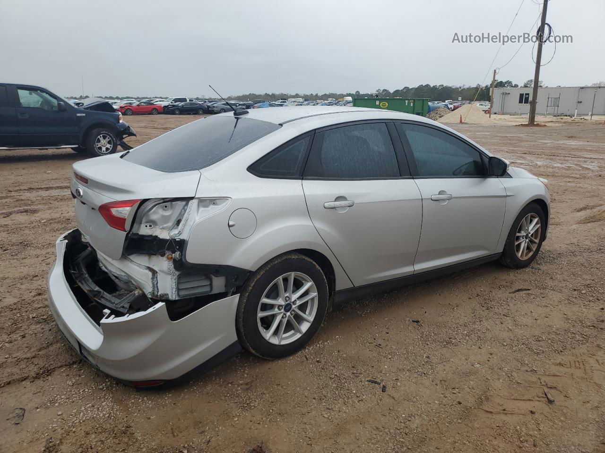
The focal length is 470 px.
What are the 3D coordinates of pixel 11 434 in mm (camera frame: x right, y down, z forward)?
(-1512, 1085, 2457)

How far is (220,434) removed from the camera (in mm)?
2494

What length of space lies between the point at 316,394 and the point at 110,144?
11.0m

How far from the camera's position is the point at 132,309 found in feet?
8.61

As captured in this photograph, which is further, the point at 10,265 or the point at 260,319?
the point at 10,265

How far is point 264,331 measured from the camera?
2988 mm

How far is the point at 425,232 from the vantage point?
12.2ft

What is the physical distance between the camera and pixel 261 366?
10.1 ft

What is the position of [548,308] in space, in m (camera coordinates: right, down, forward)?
(2.07, 0.69, 3.98)

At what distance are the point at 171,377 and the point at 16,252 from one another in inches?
135

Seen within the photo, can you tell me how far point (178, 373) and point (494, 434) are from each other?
1.75m

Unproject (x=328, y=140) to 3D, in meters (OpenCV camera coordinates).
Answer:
(0.19, -0.61, 3.35)

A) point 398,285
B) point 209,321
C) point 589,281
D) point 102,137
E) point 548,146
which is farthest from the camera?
point 548,146

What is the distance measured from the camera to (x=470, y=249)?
4168mm

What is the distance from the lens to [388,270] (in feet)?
11.8

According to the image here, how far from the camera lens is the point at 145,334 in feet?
8.30

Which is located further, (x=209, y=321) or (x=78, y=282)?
(x=78, y=282)

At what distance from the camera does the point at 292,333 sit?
316 centimetres

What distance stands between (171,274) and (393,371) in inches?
61.5

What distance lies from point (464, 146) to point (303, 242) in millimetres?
2008

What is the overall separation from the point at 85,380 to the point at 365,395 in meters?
1.72

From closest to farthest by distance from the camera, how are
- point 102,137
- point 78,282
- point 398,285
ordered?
point 78,282, point 398,285, point 102,137

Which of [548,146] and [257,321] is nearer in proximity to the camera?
[257,321]
